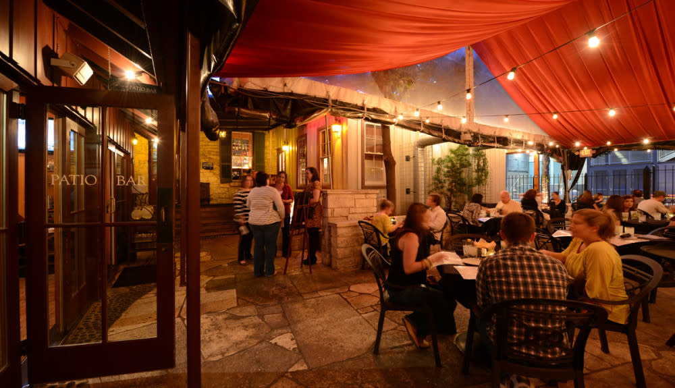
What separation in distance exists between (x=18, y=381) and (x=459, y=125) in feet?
26.1

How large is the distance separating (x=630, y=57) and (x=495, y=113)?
3.85 meters

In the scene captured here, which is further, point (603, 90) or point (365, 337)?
point (603, 90)

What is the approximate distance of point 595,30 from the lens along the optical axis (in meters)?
3.72

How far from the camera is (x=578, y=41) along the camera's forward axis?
17.1 ft

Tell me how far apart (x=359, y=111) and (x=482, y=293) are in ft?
13.8

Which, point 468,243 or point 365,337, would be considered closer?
point 365,337

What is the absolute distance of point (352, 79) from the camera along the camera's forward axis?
8.96 m

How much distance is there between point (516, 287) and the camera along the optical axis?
5.61 ft

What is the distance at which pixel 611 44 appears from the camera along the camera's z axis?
17.3 ft

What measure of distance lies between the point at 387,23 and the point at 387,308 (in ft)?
8.53

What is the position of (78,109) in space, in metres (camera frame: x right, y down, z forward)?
(-2.52, -0.82, 2.85)

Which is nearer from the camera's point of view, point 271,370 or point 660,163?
point 271,370

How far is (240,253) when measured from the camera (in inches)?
221

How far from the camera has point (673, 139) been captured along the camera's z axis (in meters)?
8.81

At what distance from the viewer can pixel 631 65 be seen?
564cm

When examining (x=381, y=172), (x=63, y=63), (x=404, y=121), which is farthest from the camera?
(x=381, y=172)

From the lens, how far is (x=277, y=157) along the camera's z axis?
41.2 ft

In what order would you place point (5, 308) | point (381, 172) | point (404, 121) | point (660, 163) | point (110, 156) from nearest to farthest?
point (5, 308) → point (110, 156) → point (404, 121) → point (381, 172) → point (660, 163)

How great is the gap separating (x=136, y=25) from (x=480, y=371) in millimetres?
3986

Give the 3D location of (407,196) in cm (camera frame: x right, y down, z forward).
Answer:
(230, 9, 966)

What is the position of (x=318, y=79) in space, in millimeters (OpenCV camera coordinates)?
(-609, -3762, 9609)

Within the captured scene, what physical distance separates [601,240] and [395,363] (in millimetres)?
1886
